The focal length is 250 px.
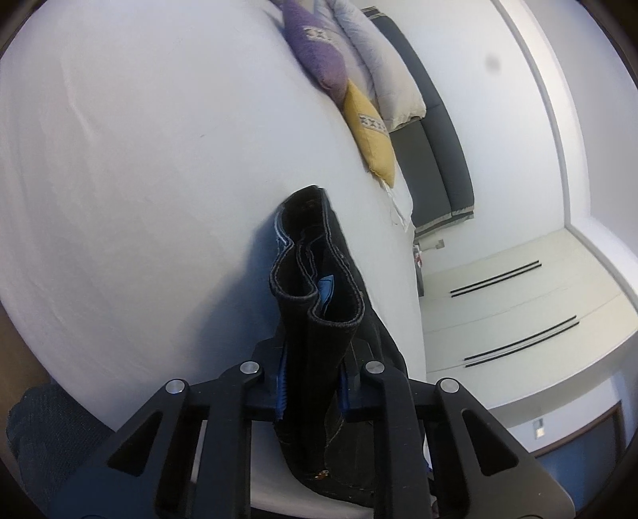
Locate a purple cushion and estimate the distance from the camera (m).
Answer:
(315, 52), 0.512 m

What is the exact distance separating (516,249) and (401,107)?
2157mm

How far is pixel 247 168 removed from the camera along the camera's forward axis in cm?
22.1

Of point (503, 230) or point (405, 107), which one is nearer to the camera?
point (405, 107)

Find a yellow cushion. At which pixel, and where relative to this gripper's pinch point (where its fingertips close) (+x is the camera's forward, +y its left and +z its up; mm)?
(369, 136), offset (644, -200, 466)

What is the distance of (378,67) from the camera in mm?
999

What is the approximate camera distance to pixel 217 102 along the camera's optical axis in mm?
202

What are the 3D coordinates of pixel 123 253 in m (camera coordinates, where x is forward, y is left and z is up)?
(0.099, 0.096, 0.003)

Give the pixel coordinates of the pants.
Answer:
(315, 280)

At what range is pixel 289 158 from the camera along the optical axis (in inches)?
12.07

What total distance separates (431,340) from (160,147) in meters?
2.178

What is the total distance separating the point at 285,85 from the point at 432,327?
213.2 cm

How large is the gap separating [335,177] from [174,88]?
0.358 metres

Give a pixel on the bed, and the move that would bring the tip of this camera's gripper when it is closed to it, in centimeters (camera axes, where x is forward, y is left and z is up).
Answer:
(140, 180), offset (-1.4, 10.2, 8.2)

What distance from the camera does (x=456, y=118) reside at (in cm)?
162.0

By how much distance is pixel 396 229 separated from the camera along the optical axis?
1.171 metres

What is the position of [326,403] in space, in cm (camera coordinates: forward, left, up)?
(9.1, -0.6, -6.0)

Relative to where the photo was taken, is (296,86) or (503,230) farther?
(503,230)

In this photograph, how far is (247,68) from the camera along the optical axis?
0.916 ft

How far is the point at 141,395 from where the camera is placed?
84 mm

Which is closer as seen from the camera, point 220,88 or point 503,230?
point 220,88

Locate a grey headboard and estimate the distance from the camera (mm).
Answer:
[439,152], 1689 mm
